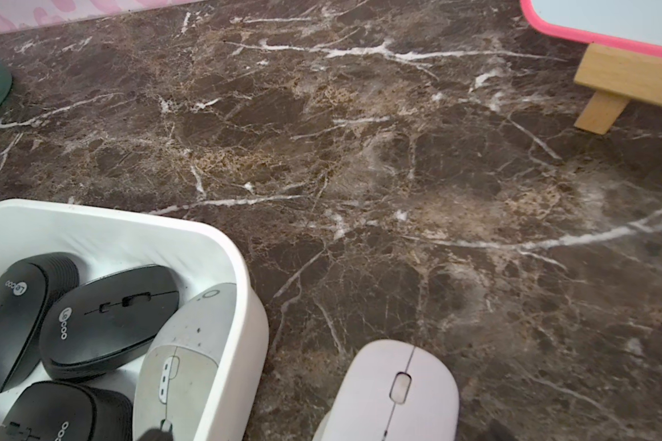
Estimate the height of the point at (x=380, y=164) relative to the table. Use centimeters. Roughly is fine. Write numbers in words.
zero centimetres

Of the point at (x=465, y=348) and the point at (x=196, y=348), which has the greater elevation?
the point at (x=196, y=348)

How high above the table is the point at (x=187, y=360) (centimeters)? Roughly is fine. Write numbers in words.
four centimetres

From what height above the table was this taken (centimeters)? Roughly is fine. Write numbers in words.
twenty-three centimetres

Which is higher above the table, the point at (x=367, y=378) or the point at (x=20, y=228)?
the point at (x=20, y=228)

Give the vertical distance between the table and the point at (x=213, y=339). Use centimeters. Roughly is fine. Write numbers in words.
four centimetres

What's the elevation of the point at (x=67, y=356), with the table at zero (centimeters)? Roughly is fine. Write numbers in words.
three centimetres

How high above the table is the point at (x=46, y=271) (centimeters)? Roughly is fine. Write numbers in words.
three centimetres

